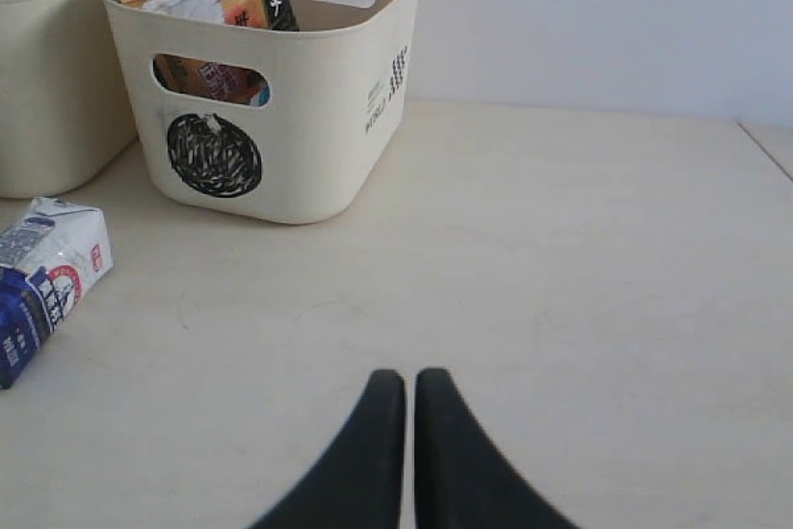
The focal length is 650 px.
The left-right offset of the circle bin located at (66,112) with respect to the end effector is 23.5 cm to the left.
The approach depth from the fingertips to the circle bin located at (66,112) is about 34.8 cm.
